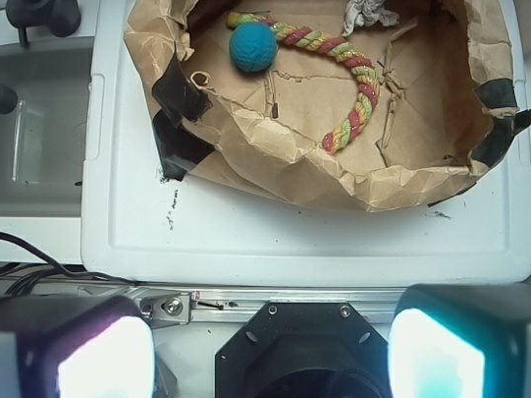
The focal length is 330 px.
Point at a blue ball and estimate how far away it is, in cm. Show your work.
Location: (253, 47)
Edges: (253, 22), (253, 73)
Size in pixels = 73 - 22 = 51 px
Physical size ~ 4.3 cm
Distance from the camera = focal length * physical size / size in pixels = 330 * 4.3 / 51 = 27.8 cm
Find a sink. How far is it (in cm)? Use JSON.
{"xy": [22, 128], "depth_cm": 30.7}
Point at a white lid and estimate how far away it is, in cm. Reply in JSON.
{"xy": [295, 241], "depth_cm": 28.6}
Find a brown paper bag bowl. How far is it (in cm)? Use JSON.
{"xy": [257, 166], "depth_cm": 20.1}
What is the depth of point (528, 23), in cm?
27.8
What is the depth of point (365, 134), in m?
0.292
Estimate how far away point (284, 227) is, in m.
0.287
